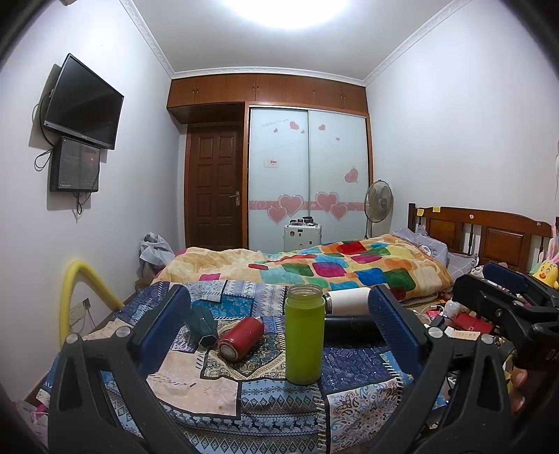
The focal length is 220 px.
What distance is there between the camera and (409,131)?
1628 millimetres

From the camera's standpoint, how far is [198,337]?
0.390m

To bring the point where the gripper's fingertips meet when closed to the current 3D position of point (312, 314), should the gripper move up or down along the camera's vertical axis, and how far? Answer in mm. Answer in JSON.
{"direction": "down", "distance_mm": 93}

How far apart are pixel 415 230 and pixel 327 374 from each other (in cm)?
180.3

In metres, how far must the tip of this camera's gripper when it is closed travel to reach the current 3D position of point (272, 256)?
1.289

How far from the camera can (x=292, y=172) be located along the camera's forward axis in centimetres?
240.4

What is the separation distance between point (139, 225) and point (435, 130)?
2.751 meters

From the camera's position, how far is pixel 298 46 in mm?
1681

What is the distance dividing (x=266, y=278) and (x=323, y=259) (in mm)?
412

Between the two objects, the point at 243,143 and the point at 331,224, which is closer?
the point at 243,143

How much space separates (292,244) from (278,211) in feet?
1.668

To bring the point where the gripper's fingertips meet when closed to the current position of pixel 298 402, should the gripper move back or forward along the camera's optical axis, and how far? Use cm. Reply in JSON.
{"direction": "forward", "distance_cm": 11.8}

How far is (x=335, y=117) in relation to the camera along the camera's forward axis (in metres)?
2.359

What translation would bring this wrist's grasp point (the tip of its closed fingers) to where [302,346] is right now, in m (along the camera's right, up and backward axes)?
(0.035, -0.152, -0.162)

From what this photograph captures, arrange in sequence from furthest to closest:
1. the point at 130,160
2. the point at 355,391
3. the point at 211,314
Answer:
the point at 130,160
the point at 211,314
the point at 355,391

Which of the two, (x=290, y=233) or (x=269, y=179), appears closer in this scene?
(x=290, y=233)

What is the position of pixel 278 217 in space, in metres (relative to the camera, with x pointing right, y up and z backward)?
(-0.015, 0.093, -2.440)

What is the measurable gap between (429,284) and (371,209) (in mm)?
1171

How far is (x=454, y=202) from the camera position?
119.3 cm

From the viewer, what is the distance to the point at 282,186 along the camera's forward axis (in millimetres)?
2412

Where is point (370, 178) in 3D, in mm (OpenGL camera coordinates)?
(1138, 577, -2468)

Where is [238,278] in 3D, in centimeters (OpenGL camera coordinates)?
(-16.3, -21.4, -82.9)

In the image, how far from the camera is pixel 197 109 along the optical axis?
228.8 centimetres

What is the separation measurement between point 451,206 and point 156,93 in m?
2.996

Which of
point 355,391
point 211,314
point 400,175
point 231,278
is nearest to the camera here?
point 355,391

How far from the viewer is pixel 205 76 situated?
210.5 cm

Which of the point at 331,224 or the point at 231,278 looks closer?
the point at 231,278
